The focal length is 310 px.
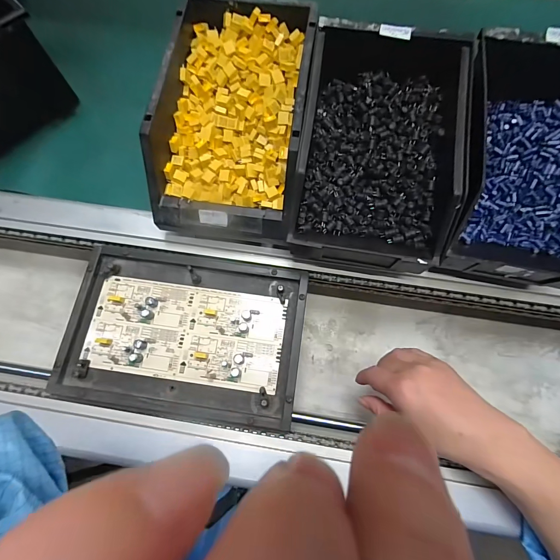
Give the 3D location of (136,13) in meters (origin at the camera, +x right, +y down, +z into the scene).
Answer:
(-0.234, -0.435, 0.513)

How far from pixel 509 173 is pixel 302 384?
362 mm

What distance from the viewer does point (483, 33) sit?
310mm

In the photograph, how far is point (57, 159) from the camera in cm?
43.0

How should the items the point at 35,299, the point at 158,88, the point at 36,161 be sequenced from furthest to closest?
the point at 35,299 → the point at 36,161 → the point at 158,88

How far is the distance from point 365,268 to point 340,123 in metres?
0.17

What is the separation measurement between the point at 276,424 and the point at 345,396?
144 millimetres

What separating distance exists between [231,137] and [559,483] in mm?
442

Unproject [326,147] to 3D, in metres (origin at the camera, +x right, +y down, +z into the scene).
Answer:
(0.049, -0.141, 0.333)

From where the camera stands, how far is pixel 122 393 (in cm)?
33.8

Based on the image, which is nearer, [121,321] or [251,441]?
[251,441]

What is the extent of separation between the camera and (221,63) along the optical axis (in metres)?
0.35

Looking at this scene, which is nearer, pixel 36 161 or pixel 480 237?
pixel 480 237

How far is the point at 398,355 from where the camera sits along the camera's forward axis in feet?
1.10

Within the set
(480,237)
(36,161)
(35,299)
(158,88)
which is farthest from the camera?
(35,299)

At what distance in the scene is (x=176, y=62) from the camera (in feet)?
1.08

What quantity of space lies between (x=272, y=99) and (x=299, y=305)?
8.79 inches

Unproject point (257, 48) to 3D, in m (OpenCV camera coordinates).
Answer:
(-0.025, -0.259, 0.351)

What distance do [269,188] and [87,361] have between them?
27.3 centimetres

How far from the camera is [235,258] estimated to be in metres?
0.39

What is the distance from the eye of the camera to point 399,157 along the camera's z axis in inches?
13.19

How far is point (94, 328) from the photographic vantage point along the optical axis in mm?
357

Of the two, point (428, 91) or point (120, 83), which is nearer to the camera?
point (428, 91)
